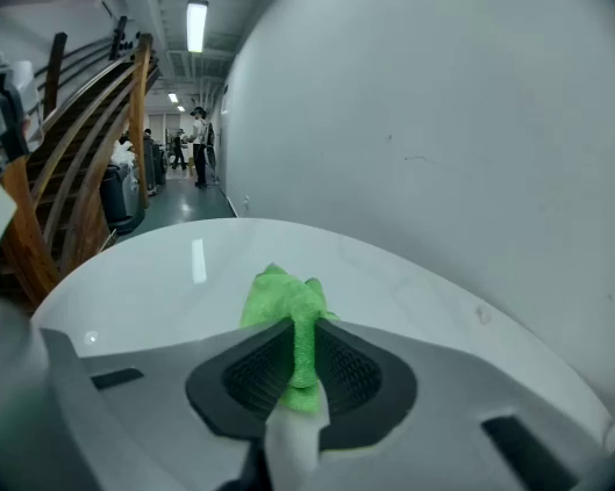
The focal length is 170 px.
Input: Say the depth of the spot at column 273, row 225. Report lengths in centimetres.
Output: 34.7 cm
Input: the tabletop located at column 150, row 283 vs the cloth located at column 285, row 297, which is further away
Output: the tabletop
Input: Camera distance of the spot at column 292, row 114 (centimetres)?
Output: 64.6 cm
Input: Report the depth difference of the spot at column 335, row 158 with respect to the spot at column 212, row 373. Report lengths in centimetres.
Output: 44.1 cm
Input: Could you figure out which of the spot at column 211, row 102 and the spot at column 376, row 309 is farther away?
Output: the spot at column 211, row 102
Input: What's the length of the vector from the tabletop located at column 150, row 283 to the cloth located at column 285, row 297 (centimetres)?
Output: 18.1 cm
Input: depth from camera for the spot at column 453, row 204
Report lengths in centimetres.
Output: 25.4 cm
